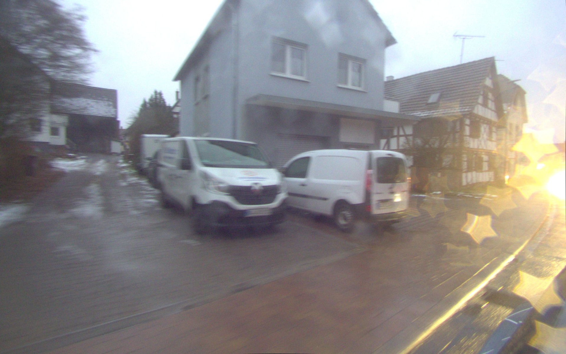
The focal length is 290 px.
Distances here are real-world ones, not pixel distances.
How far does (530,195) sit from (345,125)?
45.0ft

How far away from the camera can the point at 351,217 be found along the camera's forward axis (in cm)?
622

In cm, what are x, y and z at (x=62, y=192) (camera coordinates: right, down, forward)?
(-774, 65, 1043)

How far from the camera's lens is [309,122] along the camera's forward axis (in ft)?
35.2

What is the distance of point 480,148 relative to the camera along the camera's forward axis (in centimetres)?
2037

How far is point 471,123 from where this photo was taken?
749 inches

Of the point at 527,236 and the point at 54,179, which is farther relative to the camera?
the point at 54,179

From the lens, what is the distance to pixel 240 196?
17.6 ft

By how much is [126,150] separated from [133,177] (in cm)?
1801

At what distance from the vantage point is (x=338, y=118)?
11.4 m

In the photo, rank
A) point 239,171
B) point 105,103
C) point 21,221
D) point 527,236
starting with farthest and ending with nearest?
point 105,103 > point 527,236 > point 21,221 > point 239,171

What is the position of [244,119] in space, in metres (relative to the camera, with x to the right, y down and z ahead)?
(-1.12, -1.67, 9.46)

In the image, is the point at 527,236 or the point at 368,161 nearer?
the point at 368,161

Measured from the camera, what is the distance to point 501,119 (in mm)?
23113

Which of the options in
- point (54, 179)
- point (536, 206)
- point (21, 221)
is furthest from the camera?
point (54, 179)

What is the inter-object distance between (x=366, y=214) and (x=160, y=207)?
558cm

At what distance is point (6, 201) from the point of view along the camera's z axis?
7.49 meters

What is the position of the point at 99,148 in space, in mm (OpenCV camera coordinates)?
(-29128, -3911, 47501)

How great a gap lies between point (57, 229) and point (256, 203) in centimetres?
389

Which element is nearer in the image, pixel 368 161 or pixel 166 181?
pixel 368 161

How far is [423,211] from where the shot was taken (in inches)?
365

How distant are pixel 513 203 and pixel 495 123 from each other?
13015mm

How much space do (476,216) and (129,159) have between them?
99.8 ft
